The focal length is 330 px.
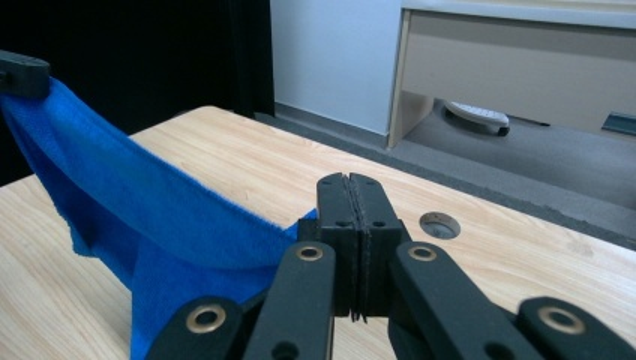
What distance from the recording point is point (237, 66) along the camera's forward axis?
5.667 ft

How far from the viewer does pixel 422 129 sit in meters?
1.87

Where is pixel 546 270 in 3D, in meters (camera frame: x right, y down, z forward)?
(0.248, 0.098, 0.349)

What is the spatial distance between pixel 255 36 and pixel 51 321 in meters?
1.67

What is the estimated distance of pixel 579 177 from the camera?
1469 millimetres

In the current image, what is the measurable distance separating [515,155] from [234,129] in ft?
5.04

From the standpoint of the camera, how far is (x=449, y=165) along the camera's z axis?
5.155ft

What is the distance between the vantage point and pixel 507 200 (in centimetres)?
134.8

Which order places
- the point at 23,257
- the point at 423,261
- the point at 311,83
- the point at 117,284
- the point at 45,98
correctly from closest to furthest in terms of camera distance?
the point at 423,261
the point at 45,98
the point at 117,284
the point at 23,257
the point at 311,83

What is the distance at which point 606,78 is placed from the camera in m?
1.07

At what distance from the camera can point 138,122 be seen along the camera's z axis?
4.974 ft

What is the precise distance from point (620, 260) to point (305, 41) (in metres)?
1.63

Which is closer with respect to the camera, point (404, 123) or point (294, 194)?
point (294, 194)

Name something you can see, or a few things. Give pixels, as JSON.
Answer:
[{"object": "cloth", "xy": [152, 218]}]

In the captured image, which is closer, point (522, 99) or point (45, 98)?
point (45, 98)

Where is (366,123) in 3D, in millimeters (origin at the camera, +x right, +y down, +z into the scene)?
(262, -296, 1729)

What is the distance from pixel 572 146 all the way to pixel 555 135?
115 mm

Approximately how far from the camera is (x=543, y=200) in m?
1.34
